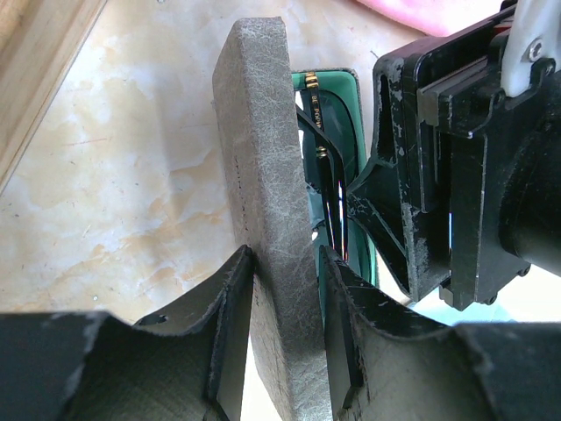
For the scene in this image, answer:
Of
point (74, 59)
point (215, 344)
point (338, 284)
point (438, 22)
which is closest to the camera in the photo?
point (215, 344)

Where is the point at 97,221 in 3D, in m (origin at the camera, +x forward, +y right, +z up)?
(0.182, -0.100, -0.006)

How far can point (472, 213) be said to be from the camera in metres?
0.101

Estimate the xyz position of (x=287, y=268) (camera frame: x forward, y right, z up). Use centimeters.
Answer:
(11.9, 0.1, -2.0)

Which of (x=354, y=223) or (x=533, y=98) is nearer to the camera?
(x=533, y=98)

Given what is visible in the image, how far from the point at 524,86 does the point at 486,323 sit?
7.8 cm

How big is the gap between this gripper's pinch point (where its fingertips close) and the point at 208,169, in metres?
0.077

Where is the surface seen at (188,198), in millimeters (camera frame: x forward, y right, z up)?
(193, -55, 7)

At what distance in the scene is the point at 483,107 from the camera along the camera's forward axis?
8.2 centimetres

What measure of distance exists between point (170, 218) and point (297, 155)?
102 millimetres

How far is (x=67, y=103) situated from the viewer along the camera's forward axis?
0.575ft

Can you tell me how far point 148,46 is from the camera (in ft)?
0.602

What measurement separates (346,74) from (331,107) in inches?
0.84

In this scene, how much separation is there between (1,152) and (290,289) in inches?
5.70

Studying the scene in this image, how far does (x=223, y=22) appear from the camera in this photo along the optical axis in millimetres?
192

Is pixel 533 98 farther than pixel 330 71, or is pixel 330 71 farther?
pixel 330 71

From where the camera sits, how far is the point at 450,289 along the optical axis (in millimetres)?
127

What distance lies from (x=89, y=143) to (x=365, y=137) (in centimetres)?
15.9

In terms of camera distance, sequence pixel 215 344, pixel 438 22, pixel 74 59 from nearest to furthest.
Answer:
pixel 215 344 < pixel 74 59 < pixel 438 22

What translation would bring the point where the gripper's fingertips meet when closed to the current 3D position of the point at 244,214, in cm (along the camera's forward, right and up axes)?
(0.1, -1.9, 1.8)

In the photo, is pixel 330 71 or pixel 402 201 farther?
pixel 330 71

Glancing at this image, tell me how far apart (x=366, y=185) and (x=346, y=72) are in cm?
7.0

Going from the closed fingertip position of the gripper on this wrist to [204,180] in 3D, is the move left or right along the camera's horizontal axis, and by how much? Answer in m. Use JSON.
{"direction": "left", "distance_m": 0.047}

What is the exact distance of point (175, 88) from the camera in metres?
0.188

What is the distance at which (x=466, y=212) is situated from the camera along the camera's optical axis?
0.336 ft

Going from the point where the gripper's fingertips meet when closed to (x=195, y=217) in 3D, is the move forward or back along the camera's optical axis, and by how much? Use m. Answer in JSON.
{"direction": "forward", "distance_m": 0.045}

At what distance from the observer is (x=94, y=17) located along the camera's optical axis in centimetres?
17.5
